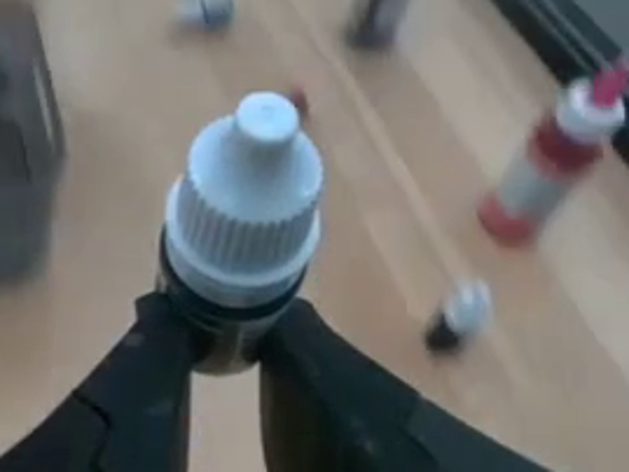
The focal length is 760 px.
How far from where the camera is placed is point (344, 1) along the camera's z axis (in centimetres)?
59.0

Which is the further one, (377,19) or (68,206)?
(377,19)

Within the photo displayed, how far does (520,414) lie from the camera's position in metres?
0.403

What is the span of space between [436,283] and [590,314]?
8.6 cm

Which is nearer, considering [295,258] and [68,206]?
[295,258]

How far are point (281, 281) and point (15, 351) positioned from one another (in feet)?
0.970

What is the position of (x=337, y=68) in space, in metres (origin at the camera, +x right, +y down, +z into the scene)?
(0.013, -0.116, 0.538)

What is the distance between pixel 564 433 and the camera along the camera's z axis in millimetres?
403

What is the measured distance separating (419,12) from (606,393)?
1.028 ft

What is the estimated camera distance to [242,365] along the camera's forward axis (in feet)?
0.338

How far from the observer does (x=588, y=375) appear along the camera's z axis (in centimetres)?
42.9

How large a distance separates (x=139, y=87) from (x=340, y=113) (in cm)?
13.2

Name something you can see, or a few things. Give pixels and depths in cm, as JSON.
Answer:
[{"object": "white-capped bottle", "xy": [244, 206], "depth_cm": 8.0}]

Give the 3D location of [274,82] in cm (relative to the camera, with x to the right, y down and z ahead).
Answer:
(-2.8, -10.3, 51.4)

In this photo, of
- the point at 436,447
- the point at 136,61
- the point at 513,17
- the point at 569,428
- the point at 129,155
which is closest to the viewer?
the point at 436,447

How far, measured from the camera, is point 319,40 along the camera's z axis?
0.552 meters

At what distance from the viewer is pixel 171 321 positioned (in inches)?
3.84

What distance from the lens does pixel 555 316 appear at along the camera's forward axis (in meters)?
0.449
